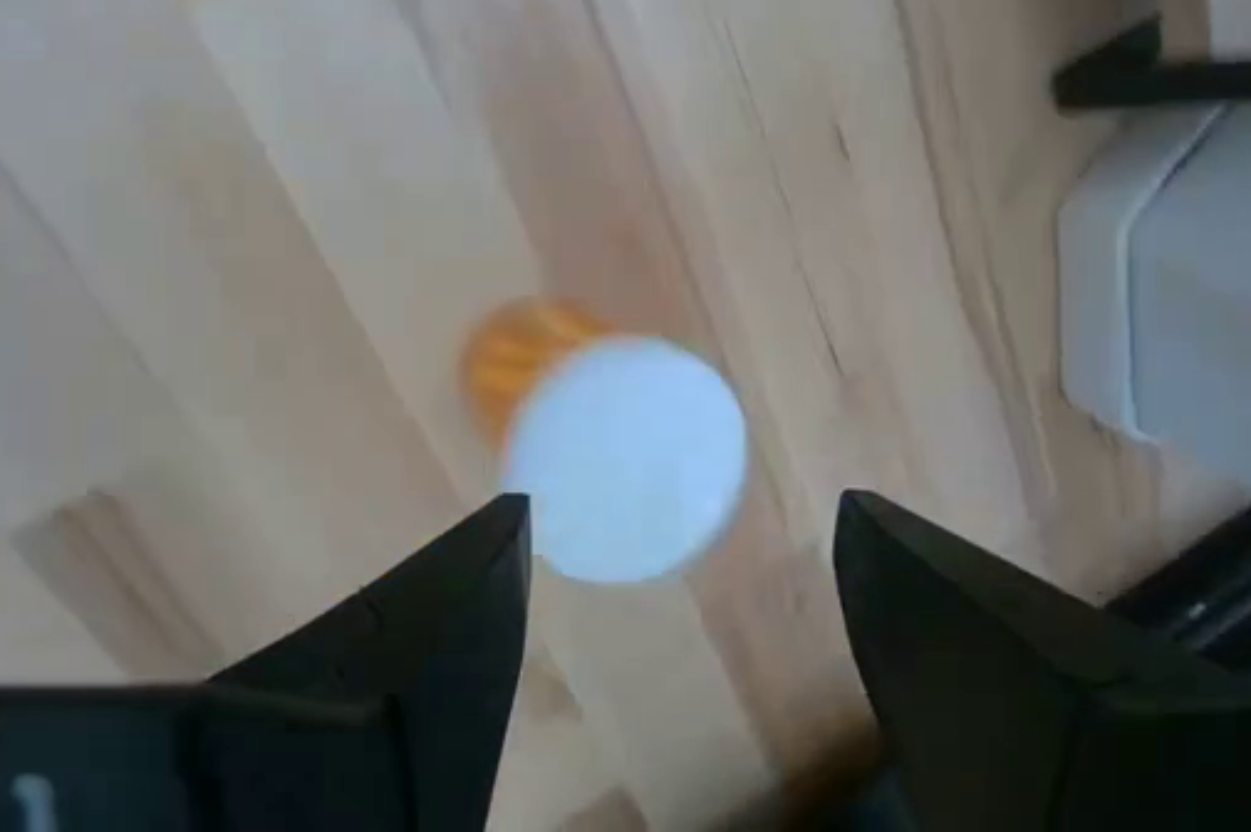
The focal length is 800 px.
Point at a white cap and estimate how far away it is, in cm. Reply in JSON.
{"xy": [627, 437], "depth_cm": 14.3}
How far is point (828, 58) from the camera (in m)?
0.205
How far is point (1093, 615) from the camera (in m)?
0.069
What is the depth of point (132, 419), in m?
0.172
